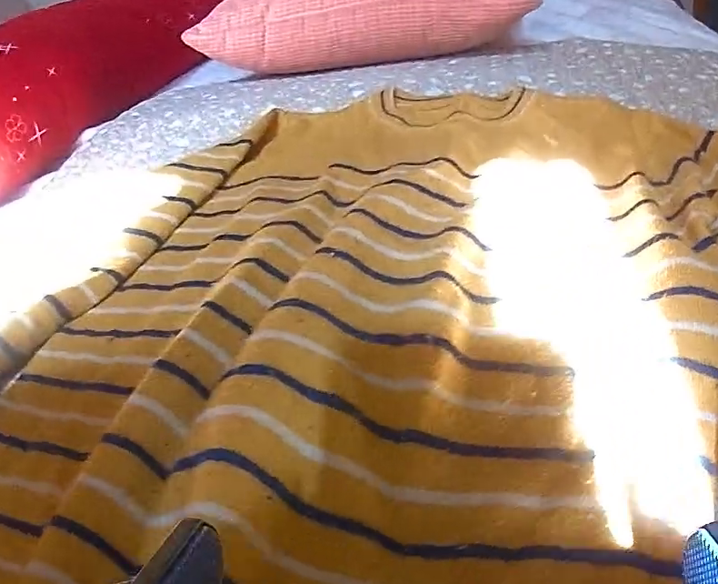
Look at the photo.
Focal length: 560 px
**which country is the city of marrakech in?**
marrakech is in morocco.

**Along the viewing direction, how far away is point x=299, y=245? No need to be exact.**
31 cm

**Say how far the sweater at x=372, y=407 is from the pink pillow at x=364, y=6. No need to be exact.**
53 cm

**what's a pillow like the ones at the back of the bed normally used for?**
it's normally used to rest your head on or lean against.

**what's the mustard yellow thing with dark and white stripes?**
a sweater

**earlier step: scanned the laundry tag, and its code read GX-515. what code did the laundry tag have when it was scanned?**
the laundry tag's code was GX-515.

**farther from camera: point x=670, y=507 or the sweater at x=372, y=407?**
the sweater at x=372, y=407

**The pink pillow at x=364, y=6 — depth? No need to be exact.**
59 cm

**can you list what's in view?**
striped sweater, pink pillow, red cushion, speckled bedding, gripper tips

